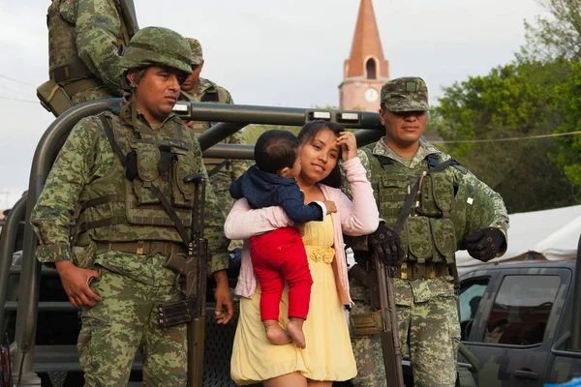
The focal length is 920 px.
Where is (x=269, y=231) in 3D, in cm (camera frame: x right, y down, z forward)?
(-8, 15, 371)

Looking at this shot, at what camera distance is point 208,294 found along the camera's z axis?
16.7 feet

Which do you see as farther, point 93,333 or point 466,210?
point 466,210

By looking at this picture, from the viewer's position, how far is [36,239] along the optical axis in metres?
3.99

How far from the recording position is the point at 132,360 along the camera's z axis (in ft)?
12.4

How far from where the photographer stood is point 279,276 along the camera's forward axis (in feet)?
12.2

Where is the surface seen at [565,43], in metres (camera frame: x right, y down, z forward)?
(9.58, -5.26, 32.22)

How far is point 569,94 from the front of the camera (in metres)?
29.0

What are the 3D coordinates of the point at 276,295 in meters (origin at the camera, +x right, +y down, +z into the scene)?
(-0.06, 0.41, 3.68)

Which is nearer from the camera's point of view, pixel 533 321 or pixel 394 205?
pixel 394 205

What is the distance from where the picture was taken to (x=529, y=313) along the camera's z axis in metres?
6.29

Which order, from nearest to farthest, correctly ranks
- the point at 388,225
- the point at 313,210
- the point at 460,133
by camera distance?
the point at 313,210 < the point at 388,225 < the point at 460,133

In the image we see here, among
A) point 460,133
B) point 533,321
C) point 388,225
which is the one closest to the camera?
point 388,225

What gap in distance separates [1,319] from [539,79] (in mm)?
35403

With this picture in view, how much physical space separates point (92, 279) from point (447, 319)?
5.49 feet

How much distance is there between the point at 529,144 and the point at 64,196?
3665 centimetres

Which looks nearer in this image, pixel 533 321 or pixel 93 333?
pixel 93 333

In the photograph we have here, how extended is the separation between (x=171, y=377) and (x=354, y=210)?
3.45 feet

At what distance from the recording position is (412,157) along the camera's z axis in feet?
14.9

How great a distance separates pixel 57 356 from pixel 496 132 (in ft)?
123

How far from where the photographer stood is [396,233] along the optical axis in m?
4.08

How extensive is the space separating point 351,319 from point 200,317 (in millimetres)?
716

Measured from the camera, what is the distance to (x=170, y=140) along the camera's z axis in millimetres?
3977
